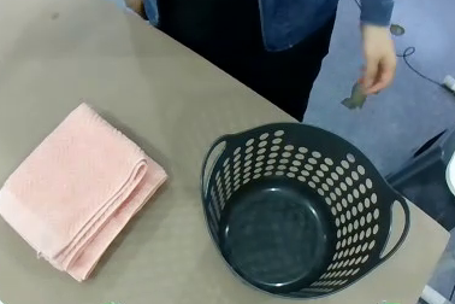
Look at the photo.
How far is it from the basket at (297, 206) over to the towel at (83, 182)?
A) 25 cm
B) 55 cm
C) 37 cm
Answer: C
is the towel at (83, 182) over 10 cm wide
A) Yes
B) No
Answer: A
So how far away from us is the basket at (297, 206) in this picture?
A) 47 cm
B) 18 cm
C) 29 cm
D) 76 cm
Answer: D
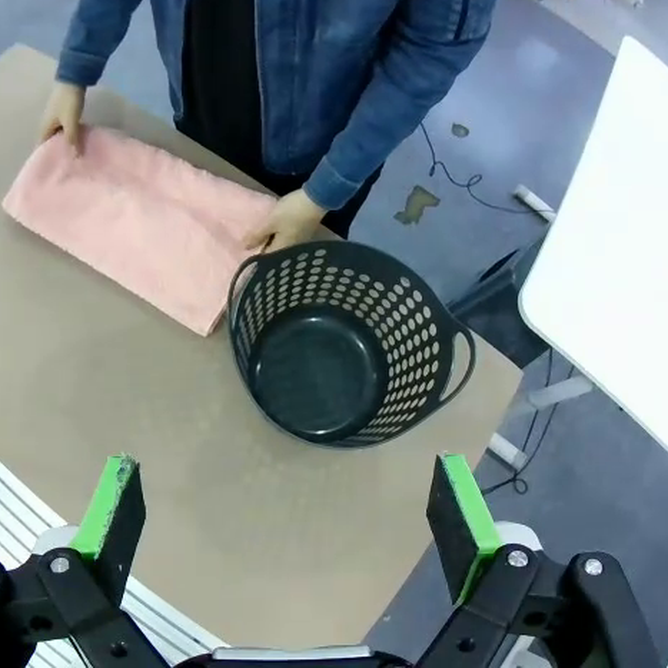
How far is it from the basket at (342, 339) over to the towel at (152, 220)?
A) 20 cm
B) 34 cm
Answer: B
is the basket at (342, 339) over 30 cm wide
A) Yes
B) No
Answer: B
So how far away from us is the basket at (342, 339) in this picture?
A) 156 cm
B) 76 cm
C) 319 cm
D) 37 cm
Answer: B
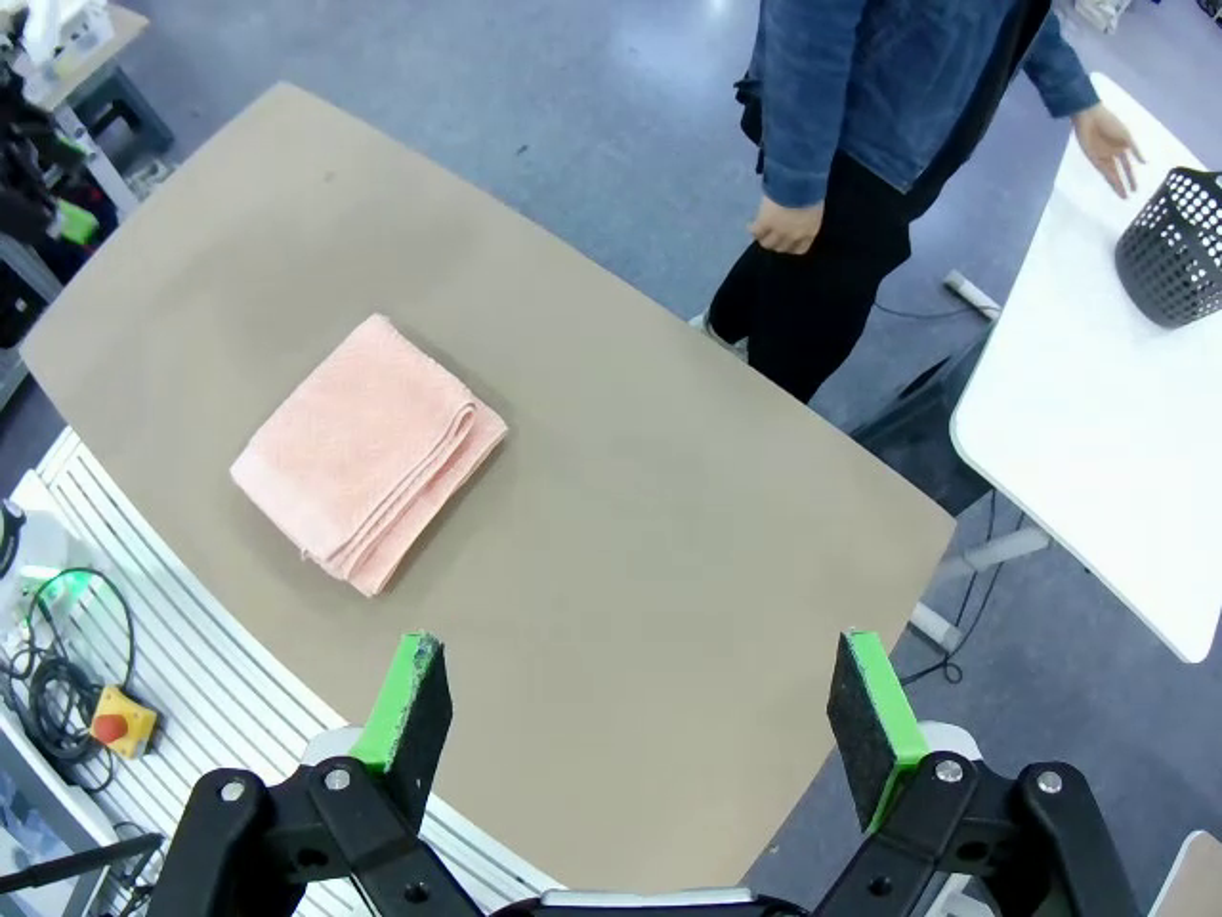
How far is it from the basket at (1169, 253) over to the towel at (379, 438)?
A) 118 cm
B) 179 cm
Answer: A
So how far away from us is the basket at (1169, 253) in this picture?
A) 27 cm
B) 80 cm
C) 16 cm
D) 47 cm
Answer: B
